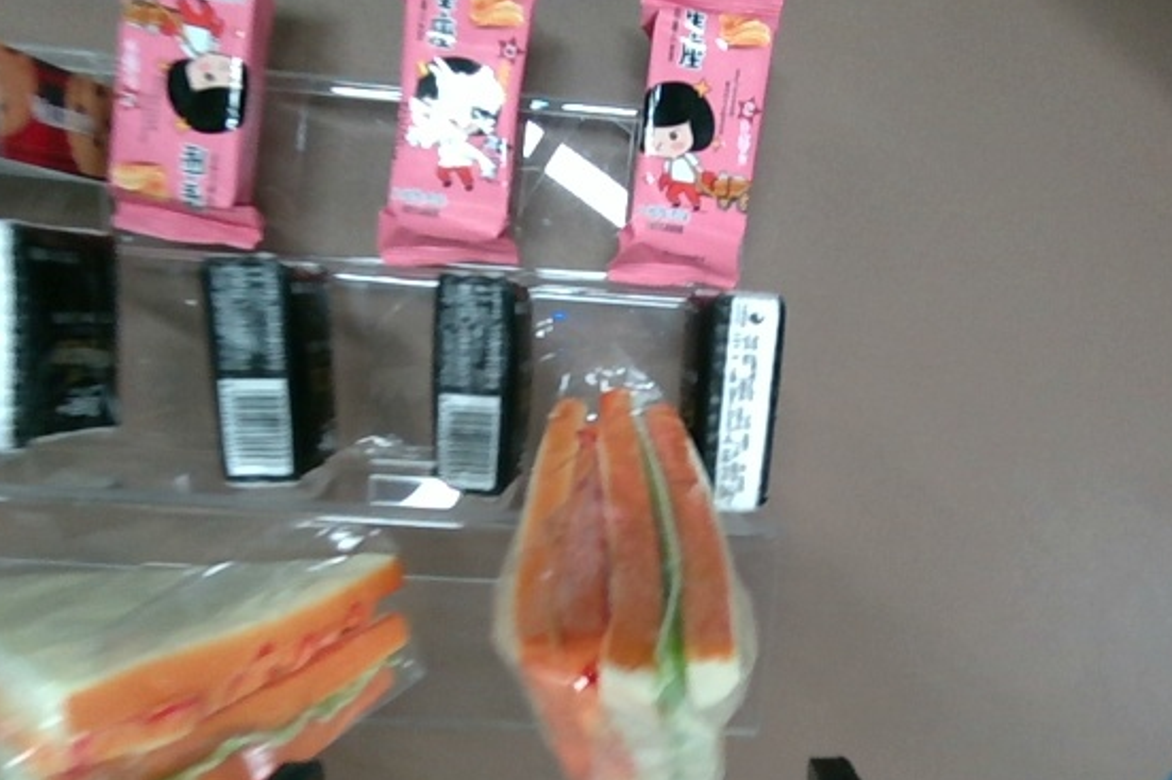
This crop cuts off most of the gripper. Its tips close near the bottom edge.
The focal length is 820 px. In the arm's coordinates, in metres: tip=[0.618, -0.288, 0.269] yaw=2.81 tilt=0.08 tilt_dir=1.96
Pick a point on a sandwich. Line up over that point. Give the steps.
Sandwich: pixel (128, 702)
Spot straight below the gripper: (575, 708)
Offset right in the image ≈ -0.099 m
Offset up in the image ≈ 0.003 m
Image right, in the arm's axes = (cos(yaw), sin(yaw)) = (cos(2.81), sin(2.81)) = (-0.946, 0.326)
Image up, in the arm's axes = (-sin(yaw), cos(yaw)) = (-0.326, -0.946)
Move = offset right · image right + offset up · image up = -0.099 · (-0.946, 0.326) + 0.003 · (-0.326, -0.946) = (0.093, -0.035) m
Goal = tip + move = (0.618, -0.288) + (0.093, -0.035) = (0.711, -0.323) m
Distance to move = √(0.093² + (-0.035)²) = 0.099 m
Lined up already (within 0.02 m)? 0.099 ≥ 0.02, so no
